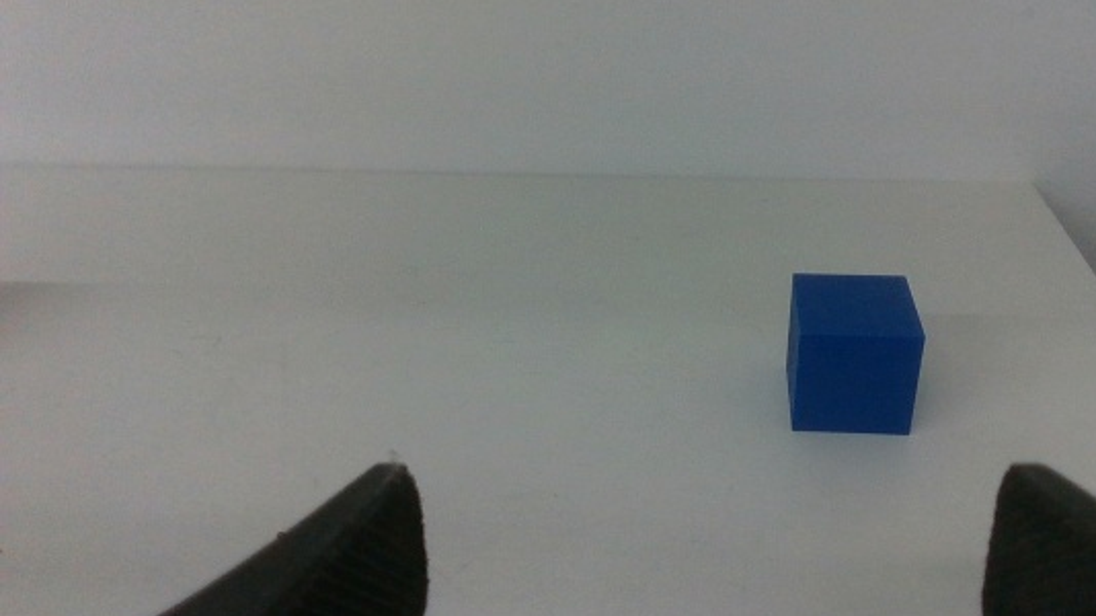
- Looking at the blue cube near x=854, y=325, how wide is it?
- Side to side, the width of the blue cube near x=854, y=325 is about 5.1 cm.
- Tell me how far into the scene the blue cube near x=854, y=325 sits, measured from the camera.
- The depth of the blue cube near x=854, y=325 is 36.8 cm.
